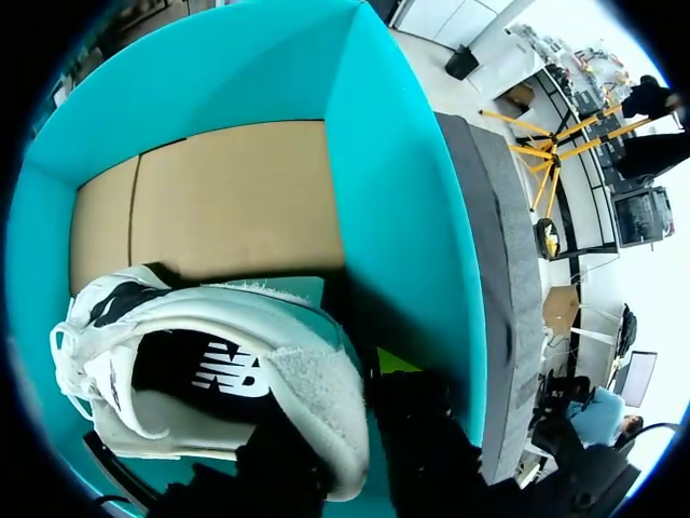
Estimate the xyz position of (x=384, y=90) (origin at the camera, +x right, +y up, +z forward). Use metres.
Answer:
(0.011, 0.078, 0.078)

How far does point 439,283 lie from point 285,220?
0.14 metres

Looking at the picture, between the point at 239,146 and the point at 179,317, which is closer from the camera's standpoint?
the point at 179,317

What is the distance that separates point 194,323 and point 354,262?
112mm

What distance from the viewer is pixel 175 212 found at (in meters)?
0.15

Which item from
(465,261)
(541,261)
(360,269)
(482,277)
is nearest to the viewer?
(465,261)

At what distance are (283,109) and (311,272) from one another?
152mm

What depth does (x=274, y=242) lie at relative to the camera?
17.2 cm

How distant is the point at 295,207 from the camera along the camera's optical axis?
0.18 meters

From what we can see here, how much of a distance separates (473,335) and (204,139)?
9.95 inches

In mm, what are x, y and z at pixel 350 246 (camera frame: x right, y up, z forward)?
(-7, 14, 165)

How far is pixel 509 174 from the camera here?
27.8 cm

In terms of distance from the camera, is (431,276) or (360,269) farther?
(360,269)

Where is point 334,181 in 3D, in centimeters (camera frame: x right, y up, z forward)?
(-2.2, 7.2, 18.4)

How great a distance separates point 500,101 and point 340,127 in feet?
8.55

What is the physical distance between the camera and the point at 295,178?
18.1 centimetres

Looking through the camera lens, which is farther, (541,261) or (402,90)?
(541,261)

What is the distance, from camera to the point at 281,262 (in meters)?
0.17

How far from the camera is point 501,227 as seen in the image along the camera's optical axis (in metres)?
0.26

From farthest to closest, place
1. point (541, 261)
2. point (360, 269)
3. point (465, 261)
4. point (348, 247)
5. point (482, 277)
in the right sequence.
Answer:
point (541, 261)
point (482, 277)
point (348, 247)
point (360, 269)
point (465, 261)

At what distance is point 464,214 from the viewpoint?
6.2cm

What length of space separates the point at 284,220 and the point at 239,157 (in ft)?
0.25

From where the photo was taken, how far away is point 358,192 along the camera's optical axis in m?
0.13
